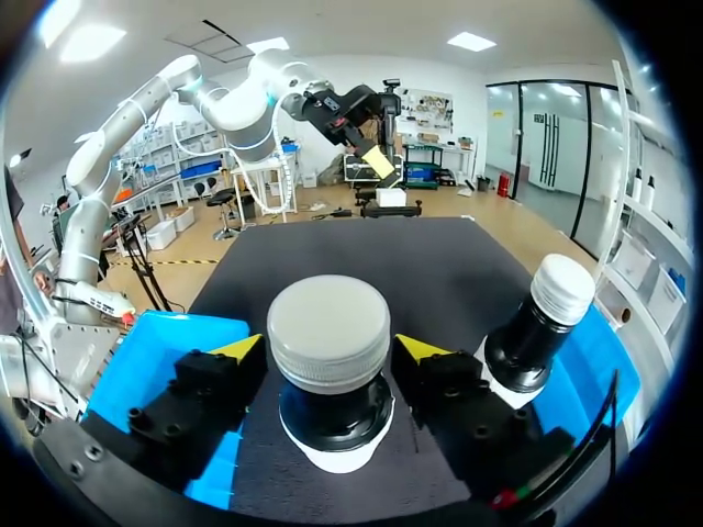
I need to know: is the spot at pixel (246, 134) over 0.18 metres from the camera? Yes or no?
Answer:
Yes
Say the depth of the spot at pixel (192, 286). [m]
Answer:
1.61
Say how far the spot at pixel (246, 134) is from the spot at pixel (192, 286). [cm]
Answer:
167
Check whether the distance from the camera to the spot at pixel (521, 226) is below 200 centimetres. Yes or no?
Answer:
No
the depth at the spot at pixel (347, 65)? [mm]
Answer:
3128
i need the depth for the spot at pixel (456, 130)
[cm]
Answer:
374
